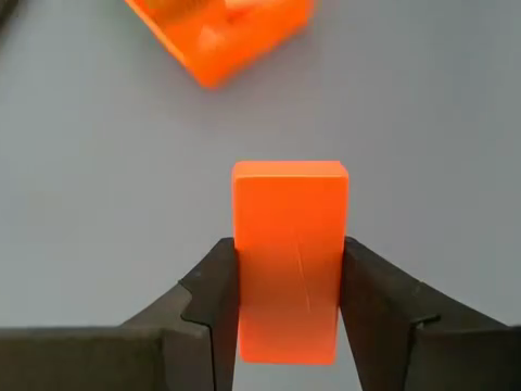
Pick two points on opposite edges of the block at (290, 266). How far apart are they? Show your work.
Real size ≈ 5.9 cm
Opposite edges: (290, 162), (290, 363)
Apparent size = 363 − 162 = 201 px
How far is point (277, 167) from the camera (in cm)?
9.4
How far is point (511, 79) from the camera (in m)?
0.31
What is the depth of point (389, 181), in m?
0.28
